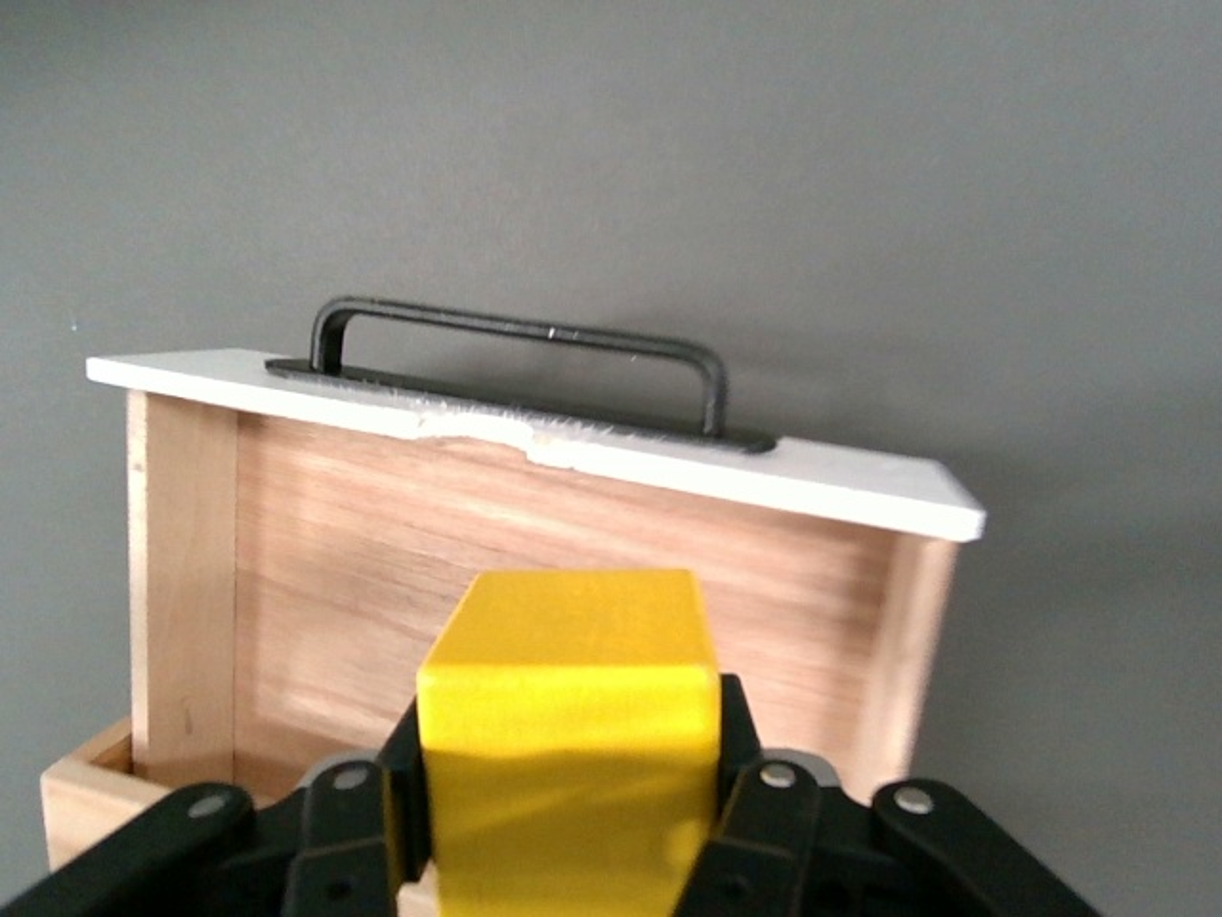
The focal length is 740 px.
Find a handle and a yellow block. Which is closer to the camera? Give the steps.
Handle: at (333, 319), depth ~ 31.7 cm
Yellow block: at (569, 692), depth ~ 11.5 cm
Depths: 11.5 < 31.7
Closer: yellow block
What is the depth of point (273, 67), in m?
0.409
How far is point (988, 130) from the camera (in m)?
0.339
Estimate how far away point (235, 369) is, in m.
0.307
